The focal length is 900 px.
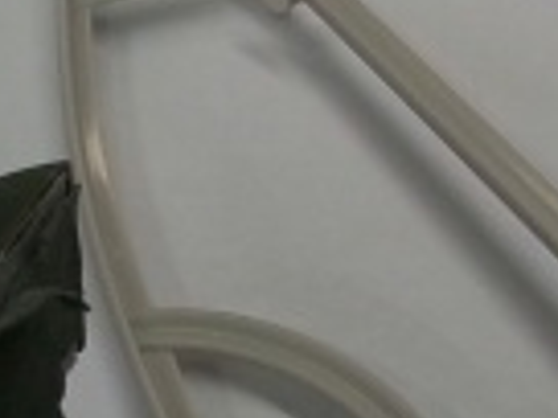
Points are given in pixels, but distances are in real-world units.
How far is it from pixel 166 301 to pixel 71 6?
0.100 meters

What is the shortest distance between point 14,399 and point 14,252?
0.044 ft

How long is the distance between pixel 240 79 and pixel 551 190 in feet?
0.285

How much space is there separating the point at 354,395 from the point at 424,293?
0.097 feet

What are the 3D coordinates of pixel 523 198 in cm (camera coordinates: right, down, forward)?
(6.0, -0.3, 21.7)

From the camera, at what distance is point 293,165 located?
0.227m

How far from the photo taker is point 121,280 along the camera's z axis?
0.213m

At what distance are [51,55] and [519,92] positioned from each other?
0.130 m

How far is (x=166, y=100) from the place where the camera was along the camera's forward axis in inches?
9.46

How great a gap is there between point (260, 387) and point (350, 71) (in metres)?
0.091

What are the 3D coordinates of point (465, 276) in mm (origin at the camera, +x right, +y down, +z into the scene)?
(43, 16, 208)

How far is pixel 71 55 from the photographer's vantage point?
9.80 inches

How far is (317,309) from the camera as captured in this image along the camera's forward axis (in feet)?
0.677

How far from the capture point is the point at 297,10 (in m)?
0.254

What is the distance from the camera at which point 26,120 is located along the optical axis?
0.240 m

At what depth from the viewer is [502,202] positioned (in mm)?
217

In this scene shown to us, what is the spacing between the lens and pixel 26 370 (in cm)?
8.4

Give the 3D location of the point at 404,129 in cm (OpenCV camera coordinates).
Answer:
(3.2, -2.1, 23.1)
